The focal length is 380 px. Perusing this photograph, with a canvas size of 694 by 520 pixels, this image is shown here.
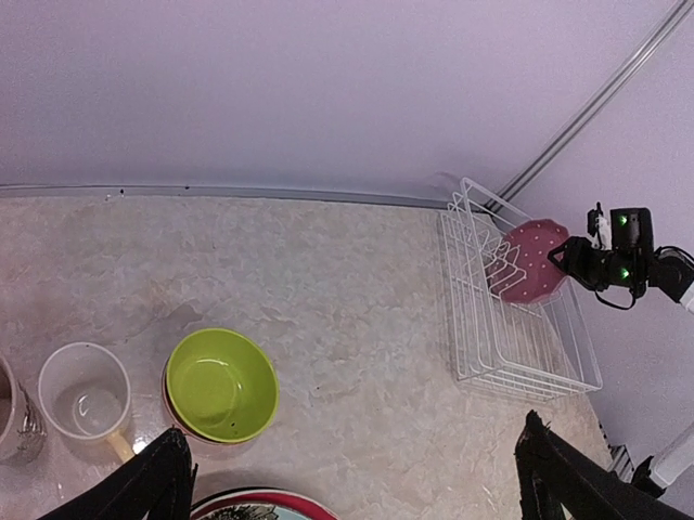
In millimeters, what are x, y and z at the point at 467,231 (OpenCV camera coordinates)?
(273, -67, 845)

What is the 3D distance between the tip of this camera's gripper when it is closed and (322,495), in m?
0.356

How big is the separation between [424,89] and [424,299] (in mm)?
351

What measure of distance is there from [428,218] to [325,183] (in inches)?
9.52

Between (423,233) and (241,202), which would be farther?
(423,233)

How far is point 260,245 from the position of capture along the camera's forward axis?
21.37 inches

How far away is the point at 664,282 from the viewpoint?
430 mm

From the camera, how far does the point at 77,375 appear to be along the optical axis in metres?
0.280

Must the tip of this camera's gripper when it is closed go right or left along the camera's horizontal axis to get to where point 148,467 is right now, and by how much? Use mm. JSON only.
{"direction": "left", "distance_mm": 48}

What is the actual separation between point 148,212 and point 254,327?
21.9 centimetres

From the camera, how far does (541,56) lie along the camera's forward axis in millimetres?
574

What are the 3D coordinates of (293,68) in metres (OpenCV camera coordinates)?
(-0.072, -0.252, 0.457)

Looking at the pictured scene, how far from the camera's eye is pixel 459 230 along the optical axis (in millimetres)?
832

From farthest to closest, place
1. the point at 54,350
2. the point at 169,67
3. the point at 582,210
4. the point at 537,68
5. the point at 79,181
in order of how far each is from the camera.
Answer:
the point at 582,210 → the point at 537,68 → the point at 79,181 → the point at 169,67 → the point at 54,350

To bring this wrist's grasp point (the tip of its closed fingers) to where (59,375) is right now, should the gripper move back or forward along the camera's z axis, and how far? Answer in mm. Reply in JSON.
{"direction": "forward", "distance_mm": 162}

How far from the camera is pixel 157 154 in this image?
48.7 centimetres

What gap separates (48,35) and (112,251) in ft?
0.906

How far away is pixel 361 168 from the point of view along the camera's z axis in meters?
0.692

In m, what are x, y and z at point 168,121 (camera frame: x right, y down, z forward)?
(-0.238, -0.185, 0.449)

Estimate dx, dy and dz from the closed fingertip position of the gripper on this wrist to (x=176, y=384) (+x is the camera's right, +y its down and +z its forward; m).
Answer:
(-0.167, 0.068, 0.238)

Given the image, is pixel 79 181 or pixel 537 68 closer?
pixel 79 181

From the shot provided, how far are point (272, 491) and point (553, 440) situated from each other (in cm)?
33.0

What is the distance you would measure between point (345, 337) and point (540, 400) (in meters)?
0.425

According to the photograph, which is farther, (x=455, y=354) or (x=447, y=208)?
(x=447, y=208)

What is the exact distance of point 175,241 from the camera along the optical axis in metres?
0.476

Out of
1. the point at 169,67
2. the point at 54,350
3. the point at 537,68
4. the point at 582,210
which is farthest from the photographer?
the point at 582,210

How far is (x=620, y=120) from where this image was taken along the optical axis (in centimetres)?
70.2
